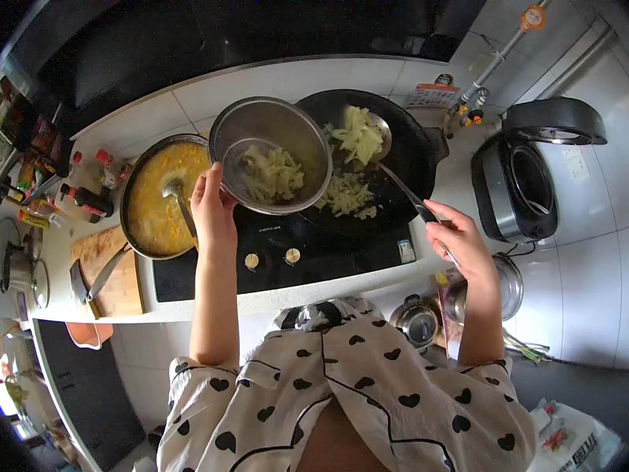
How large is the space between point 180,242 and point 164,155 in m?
0.23

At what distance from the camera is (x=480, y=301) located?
0.27 meters

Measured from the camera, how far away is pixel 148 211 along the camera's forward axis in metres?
0.48

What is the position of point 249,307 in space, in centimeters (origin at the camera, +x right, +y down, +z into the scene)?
(-17.2, 19.0, 60.7)

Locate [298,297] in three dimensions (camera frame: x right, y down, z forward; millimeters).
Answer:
(-41, 158, 611)

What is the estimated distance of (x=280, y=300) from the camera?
606 millimetres

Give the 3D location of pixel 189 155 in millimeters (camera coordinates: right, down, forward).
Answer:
(-308, -194, 512)

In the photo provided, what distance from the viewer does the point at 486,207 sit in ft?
1.98

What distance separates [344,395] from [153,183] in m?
0.59

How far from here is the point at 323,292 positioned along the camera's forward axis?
0.62 metres

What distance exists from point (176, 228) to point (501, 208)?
2.737 ft

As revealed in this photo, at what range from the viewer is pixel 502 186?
49.8cm

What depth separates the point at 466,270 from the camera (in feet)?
0.91

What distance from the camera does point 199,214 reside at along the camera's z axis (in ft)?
0.96

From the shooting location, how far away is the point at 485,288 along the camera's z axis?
0.850 ft

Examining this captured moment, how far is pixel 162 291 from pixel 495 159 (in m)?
1.01
